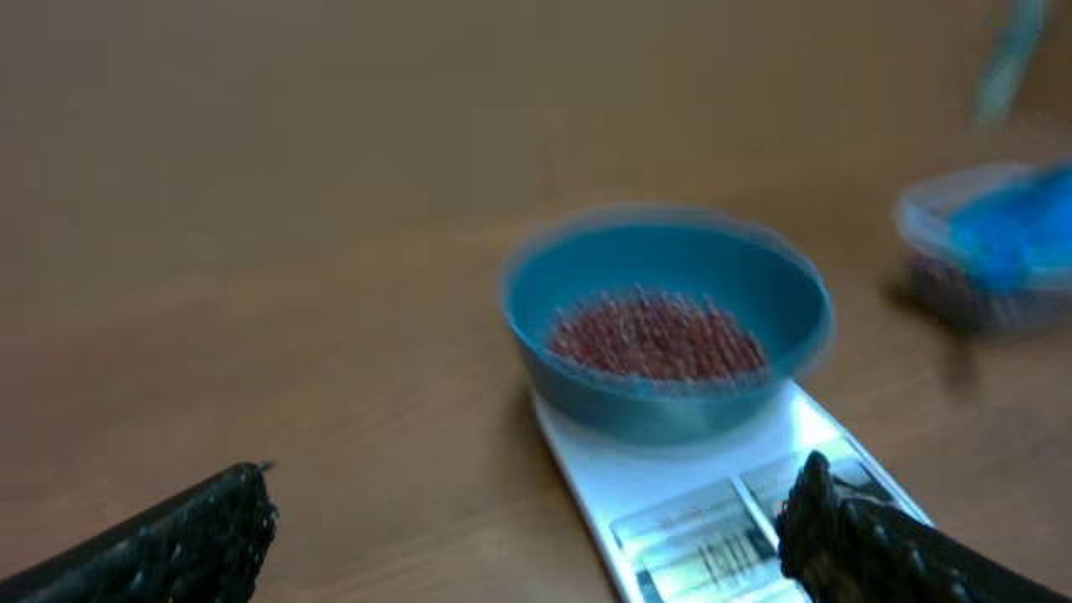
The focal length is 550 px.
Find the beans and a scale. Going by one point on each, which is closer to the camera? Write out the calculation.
Beans: pixel (652, 332), depth ≈ 33.9 cm
Scale: pixel (721, 501), depth ≈ 27.3 cm
Comparison: 27.3 < 33.9
Answer: scale
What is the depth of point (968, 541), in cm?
27.0
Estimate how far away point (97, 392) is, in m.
0.40
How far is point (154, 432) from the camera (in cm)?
36.3
